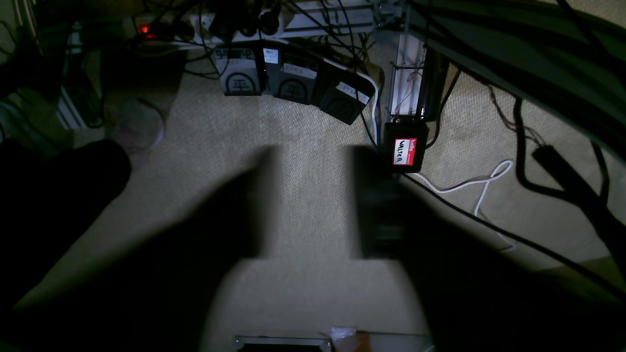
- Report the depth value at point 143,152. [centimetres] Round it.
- Estimated at 73cm.
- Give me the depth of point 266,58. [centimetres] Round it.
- Maybe 50cm.
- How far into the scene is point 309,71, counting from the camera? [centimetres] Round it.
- 51cm.
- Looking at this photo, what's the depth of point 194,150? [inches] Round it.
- Point 194,150 sits about 28in away.
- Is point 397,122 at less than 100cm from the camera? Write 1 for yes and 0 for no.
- 1
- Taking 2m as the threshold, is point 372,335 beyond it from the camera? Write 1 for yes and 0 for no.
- 0
